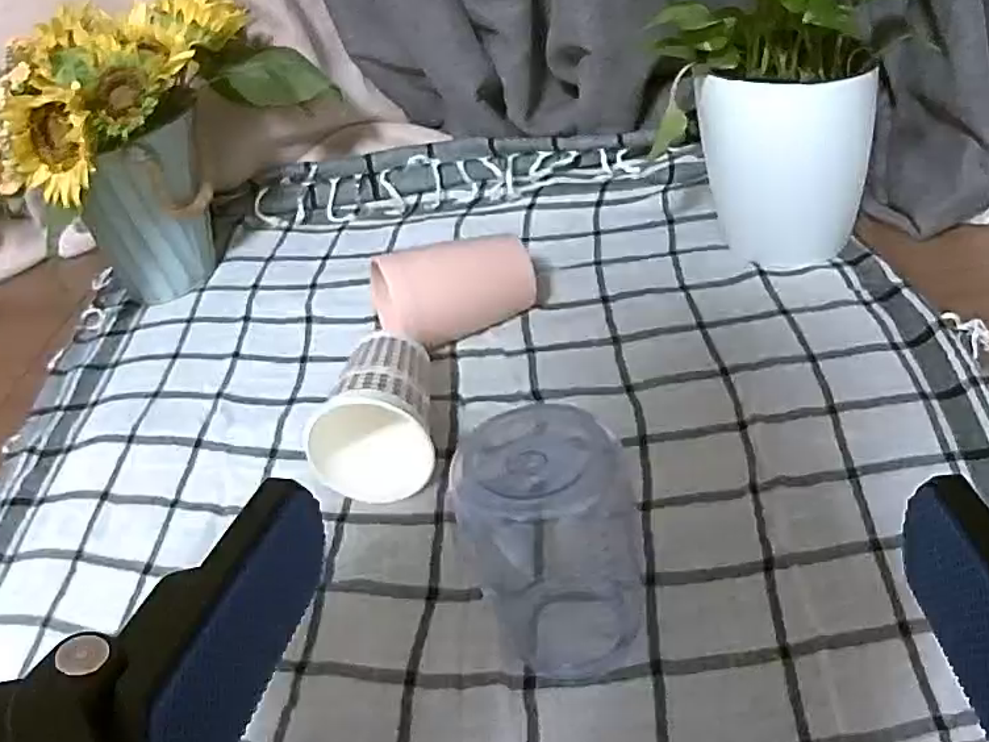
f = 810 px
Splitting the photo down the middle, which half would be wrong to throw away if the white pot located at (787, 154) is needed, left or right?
Right.
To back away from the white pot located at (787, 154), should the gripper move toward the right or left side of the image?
Left.
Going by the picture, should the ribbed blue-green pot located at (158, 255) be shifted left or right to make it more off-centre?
Left.
